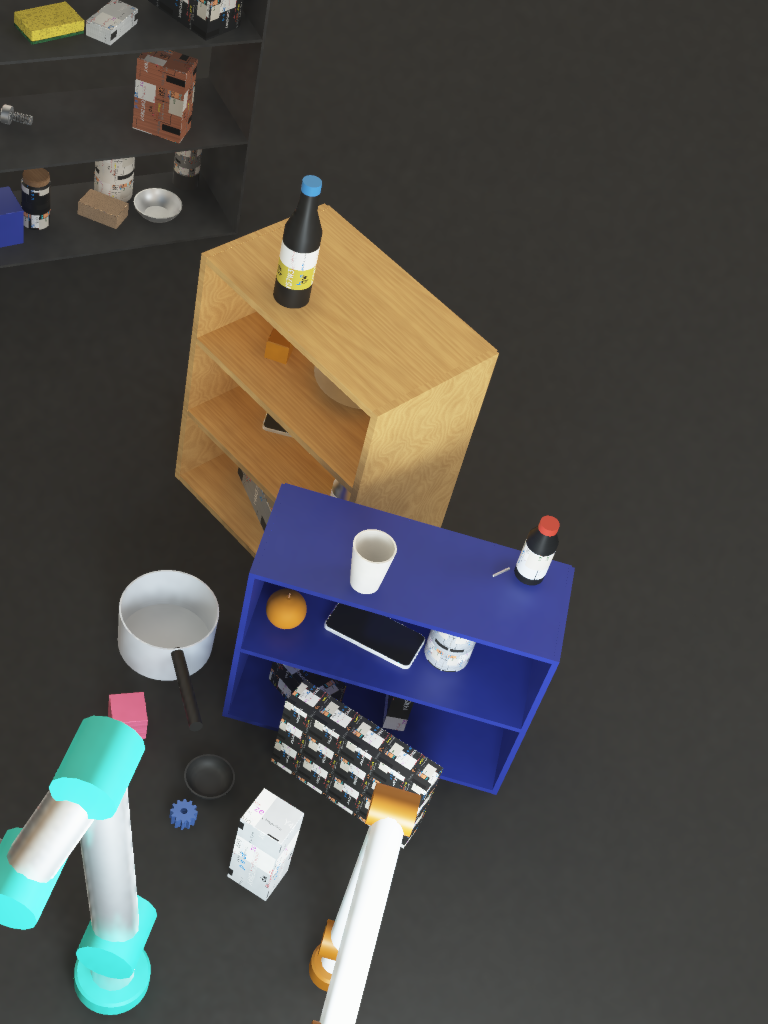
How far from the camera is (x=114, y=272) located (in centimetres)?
319.2

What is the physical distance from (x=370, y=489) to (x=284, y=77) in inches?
69.72

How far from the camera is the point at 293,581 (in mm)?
2225

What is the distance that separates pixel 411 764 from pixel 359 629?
0.248 meters

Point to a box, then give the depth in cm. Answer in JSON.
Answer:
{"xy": [265, 844], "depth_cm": 219.3}

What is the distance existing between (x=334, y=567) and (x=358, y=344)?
14.57 inches

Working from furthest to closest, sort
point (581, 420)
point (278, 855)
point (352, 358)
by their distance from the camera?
point (581, 420)
point (352, 358)
point (278, 855)

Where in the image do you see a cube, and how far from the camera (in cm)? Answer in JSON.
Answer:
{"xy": [129, 711], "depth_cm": 241.8}

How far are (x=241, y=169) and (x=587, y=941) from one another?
179.8cm

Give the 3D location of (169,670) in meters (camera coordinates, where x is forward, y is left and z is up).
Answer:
(2.514, 0.366, -0.270)

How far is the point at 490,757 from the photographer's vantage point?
2.546 metres

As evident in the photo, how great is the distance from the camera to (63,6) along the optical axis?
2.874 m

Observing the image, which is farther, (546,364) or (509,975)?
(546,364)

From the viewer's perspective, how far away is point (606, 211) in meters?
3.679

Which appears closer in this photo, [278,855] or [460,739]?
[278,855]

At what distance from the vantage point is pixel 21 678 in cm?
248.6

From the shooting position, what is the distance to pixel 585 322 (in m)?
3.380

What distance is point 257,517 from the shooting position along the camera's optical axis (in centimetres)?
279.7

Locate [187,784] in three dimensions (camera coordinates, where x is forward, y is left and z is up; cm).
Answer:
(238.7, 31.8, -44.1)
